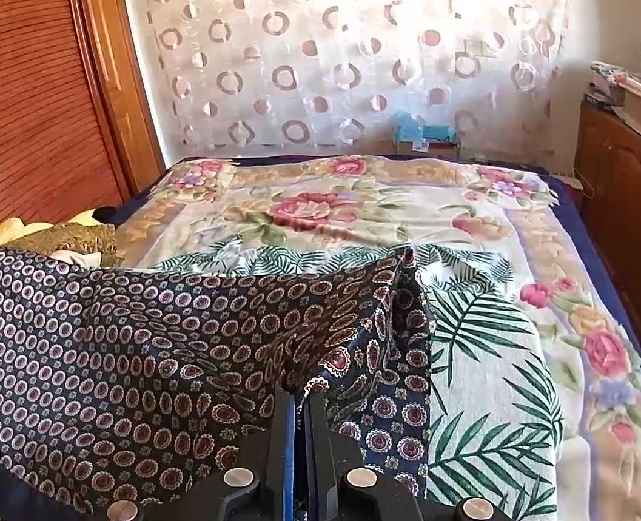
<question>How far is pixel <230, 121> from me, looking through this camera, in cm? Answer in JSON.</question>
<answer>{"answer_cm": 200.3}</answer>
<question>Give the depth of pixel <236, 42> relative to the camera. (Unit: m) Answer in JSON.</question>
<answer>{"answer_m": 1.734}</answer>
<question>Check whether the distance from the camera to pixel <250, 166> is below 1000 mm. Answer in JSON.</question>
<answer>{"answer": false}</answer>
